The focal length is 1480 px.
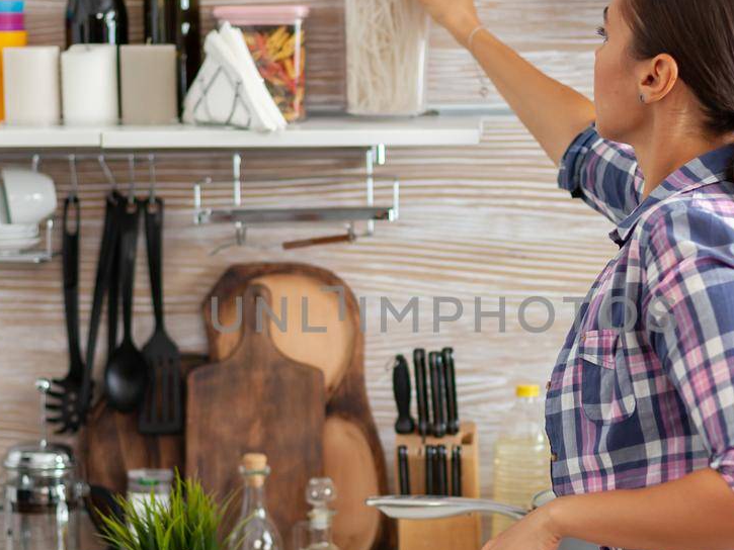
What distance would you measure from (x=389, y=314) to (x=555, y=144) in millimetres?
458

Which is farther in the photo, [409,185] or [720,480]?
[409,185]

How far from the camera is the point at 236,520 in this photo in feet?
7.32

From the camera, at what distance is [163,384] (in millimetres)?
2261

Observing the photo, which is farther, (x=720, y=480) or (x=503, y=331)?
(x=503, y=331)

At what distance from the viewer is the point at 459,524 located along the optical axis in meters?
2.12

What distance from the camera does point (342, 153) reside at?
2.27 meters

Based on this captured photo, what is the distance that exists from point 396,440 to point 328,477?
0.38 feet

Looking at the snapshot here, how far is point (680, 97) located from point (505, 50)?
2.09ft

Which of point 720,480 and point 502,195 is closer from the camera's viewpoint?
point 720,480

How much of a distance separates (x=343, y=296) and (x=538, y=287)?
30cm

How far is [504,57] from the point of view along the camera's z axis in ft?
6.71

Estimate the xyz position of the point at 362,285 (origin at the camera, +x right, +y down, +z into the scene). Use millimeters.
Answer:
(-6, 17, 2290)

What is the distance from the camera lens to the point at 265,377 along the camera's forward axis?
7.35 ft

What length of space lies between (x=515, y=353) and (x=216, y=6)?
696 millimetres

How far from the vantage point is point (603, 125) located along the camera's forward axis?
1.53m

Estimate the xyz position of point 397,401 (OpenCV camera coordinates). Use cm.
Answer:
(5, 19, 221)

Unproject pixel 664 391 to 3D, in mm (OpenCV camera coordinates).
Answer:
(284, 111, 1401)

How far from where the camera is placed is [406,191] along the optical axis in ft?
7.46

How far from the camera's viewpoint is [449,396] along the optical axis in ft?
7.21

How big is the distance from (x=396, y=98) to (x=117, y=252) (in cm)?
49
